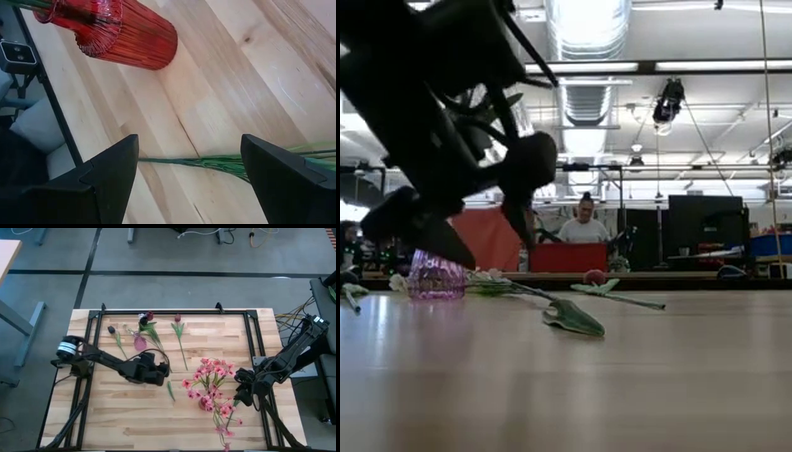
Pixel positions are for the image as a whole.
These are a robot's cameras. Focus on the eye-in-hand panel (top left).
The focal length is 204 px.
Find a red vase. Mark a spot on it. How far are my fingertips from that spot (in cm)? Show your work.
Where the fingertips would meet: at (195, 145), depth ≈ 10.9 cm
Red vase: at (124, 28), depth ≈ 15.7 cm
Ahead = object depth - fingertip depth = 15.7 - 10.9 = 4.8 cm
Right of the fingertips ≈ -5.1 cm
Down from the fingertips ≈ -8.3 cm
Straight-line distance = √(ahead² + right² + down²) = √(4.8² + (-5.1)² + (-8.3)²) = 10.9 cm
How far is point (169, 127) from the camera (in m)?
0.23
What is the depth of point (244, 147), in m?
0.10
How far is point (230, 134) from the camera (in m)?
0.20
